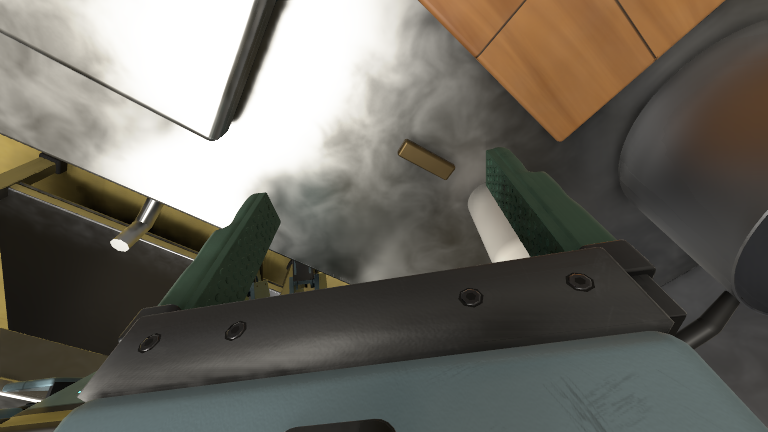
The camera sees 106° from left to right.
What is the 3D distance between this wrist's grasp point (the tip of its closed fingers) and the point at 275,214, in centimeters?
5.6

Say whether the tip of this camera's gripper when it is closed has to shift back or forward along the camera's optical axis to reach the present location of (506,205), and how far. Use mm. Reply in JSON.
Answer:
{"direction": "back", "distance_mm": 30}

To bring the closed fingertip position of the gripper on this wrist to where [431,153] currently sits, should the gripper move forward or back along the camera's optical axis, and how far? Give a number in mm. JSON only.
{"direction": "forward", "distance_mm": 231}

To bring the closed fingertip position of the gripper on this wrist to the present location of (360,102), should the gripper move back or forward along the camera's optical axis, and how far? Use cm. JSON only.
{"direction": "forward", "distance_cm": 20.4}

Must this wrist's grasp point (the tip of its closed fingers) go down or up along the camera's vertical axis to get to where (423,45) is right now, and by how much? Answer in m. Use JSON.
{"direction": "up", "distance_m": 0.172}

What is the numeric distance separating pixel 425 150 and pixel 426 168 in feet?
0.081

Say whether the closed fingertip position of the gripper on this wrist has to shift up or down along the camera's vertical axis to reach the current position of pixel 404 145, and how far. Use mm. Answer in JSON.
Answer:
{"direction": "up", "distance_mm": 75}

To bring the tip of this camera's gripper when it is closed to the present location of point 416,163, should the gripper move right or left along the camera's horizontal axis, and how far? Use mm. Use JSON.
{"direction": "right", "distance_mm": 47}

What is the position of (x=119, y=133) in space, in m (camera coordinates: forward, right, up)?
(0.375, -0.337, 0.105)

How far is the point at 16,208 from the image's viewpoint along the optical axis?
119.6cm

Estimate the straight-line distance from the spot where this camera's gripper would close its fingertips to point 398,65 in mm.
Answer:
240

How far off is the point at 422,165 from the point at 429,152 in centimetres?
1.9

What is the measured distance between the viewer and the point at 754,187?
241mm

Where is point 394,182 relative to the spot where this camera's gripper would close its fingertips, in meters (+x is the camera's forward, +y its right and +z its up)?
(0.267, 0.019, 0.033)

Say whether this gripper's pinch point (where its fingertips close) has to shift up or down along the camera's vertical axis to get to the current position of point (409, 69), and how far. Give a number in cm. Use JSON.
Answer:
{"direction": "up", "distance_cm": 15.3}

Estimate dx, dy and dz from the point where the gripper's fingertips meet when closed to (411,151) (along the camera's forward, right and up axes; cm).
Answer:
(22.6, 3.9, 6.9)

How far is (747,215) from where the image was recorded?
24.6 cm

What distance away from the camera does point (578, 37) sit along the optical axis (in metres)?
0.309

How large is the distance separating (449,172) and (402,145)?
7.4 cm

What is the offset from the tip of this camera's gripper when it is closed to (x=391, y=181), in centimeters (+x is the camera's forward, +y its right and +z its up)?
(26.6, 1.5, 3.5)
